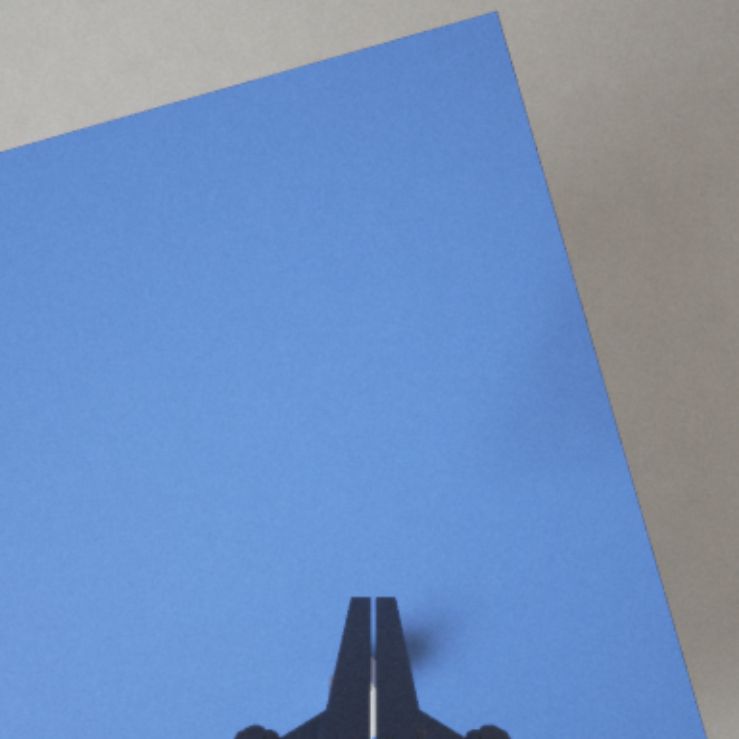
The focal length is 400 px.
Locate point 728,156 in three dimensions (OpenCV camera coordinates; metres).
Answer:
(0.922, -0.518, 1.115)

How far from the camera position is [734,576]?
98.7cm

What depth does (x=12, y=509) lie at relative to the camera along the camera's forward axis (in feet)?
0.585

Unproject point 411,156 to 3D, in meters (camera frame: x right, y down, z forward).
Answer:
(0.020, -0.096, 0.209)

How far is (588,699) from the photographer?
18.2 centimetres

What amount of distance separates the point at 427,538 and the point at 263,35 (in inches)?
48.73

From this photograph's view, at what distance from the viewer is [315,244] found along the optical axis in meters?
0.202

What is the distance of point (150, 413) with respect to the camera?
0.187m

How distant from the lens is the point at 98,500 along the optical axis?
18.1cm

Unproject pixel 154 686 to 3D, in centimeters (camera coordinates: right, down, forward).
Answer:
(-10.5, 15.6, 17.1)

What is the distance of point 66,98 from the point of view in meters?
1.024

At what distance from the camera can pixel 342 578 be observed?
183 mm

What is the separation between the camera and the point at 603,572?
19.1cm

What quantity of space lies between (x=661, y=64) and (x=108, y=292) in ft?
4.739
